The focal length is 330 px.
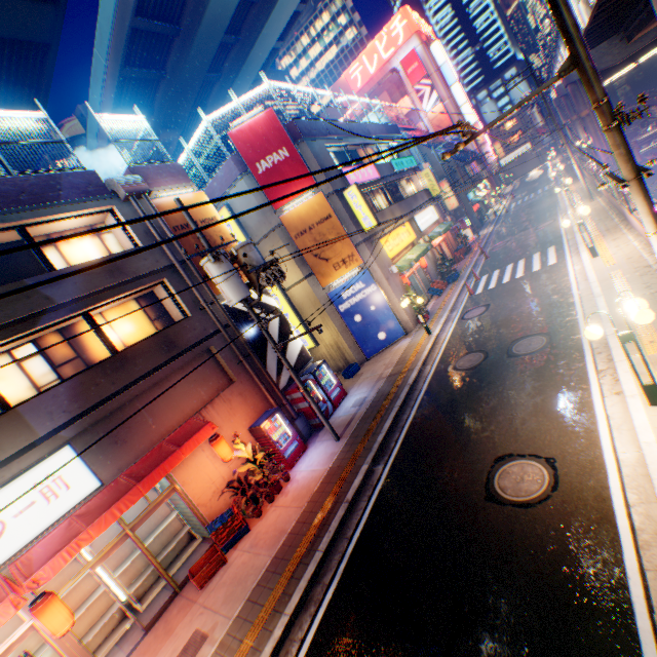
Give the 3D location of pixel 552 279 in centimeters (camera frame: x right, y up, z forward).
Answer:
(1003, 218, 1469)

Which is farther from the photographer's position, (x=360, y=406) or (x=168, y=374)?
(x=360, y=406)

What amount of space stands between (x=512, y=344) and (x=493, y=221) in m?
31.4

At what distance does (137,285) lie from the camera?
11281mm

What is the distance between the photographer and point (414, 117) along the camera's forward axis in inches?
2211

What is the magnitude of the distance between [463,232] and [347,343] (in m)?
19.9

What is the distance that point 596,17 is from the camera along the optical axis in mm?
18750

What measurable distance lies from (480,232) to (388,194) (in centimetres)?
1643

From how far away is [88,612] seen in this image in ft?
30.4

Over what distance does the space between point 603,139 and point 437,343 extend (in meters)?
31.3

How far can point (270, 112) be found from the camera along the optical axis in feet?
53.9

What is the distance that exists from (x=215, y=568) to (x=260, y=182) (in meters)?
16.0

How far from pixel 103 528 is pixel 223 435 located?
4.27m

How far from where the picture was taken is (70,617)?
7230 millimetres

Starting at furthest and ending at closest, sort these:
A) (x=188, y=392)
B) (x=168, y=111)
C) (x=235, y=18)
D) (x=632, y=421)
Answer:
(x=168, y=111) > (x=235, y=18) > (x=188, y=392) > (x=632, y=421)

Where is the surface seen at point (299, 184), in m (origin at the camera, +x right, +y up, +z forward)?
(-1.51, 7.44, 16.94)

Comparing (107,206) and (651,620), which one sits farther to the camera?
(107,206)

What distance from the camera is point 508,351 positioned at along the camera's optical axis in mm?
11438

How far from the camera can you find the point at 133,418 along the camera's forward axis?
10188mm

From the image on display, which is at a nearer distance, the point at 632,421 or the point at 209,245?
the point at 632,421

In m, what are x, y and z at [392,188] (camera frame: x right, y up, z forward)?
(4.93, 10.77, 25.25)

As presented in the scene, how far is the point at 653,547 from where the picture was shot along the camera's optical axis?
4648mm

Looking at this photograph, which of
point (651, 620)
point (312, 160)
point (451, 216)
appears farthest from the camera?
point (451, 216)
